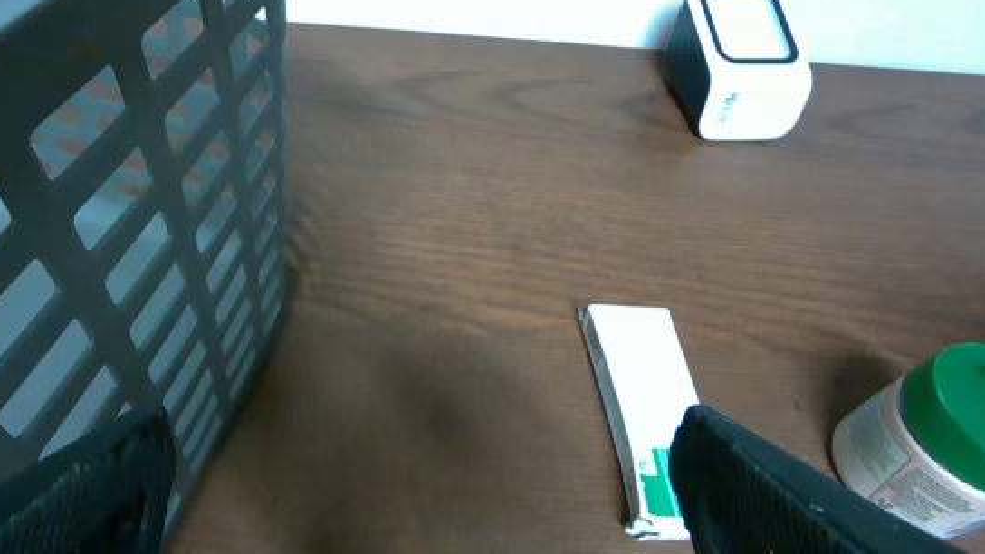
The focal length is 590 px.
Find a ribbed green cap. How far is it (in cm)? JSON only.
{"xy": [947, 388], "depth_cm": 25.6}
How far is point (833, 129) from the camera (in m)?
0.52
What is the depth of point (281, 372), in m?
0.33
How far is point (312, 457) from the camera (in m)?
0.30
